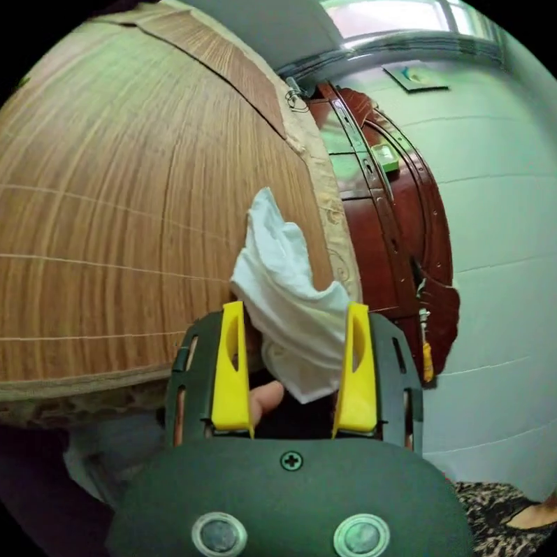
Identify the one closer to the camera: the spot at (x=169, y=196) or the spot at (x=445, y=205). The spot at (x=169, y=196).
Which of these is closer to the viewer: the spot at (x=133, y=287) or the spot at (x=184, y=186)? The spot at (x=133, y=287).
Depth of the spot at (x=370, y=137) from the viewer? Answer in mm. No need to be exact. 1262 millimetres.
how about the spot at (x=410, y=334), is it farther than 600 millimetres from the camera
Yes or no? Yes.
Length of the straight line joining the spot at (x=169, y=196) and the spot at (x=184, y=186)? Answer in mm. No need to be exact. 43 millimetres.
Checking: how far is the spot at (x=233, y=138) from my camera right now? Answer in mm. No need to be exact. 463 millimetres.
